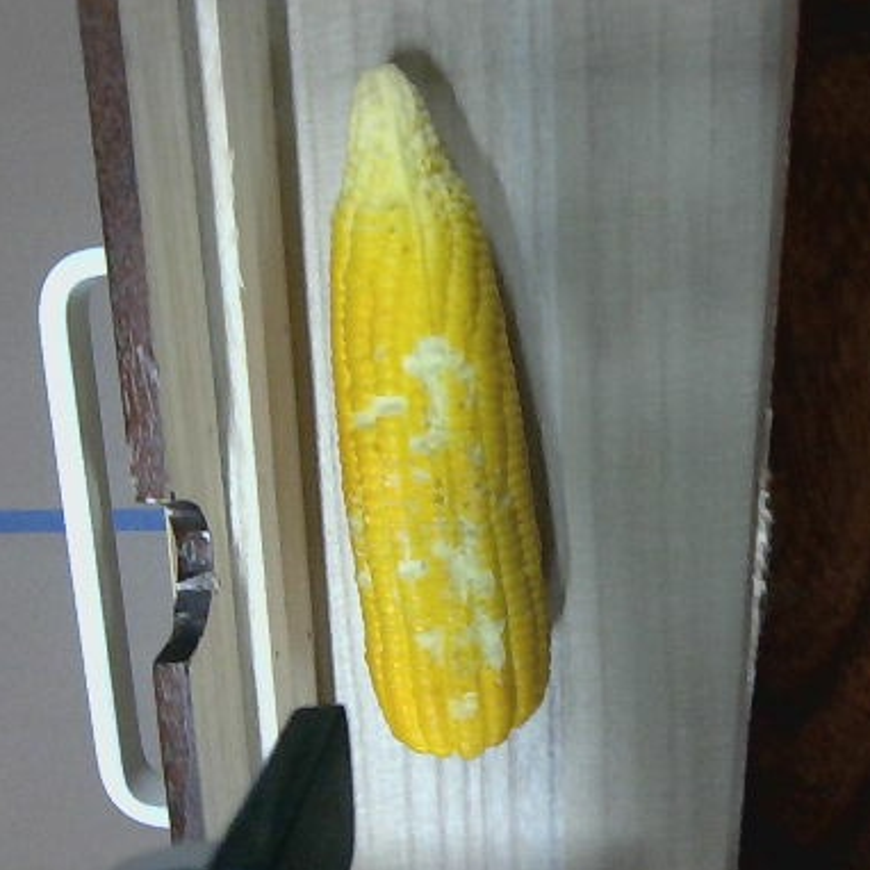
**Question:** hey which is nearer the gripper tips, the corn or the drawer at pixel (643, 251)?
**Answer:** the corn

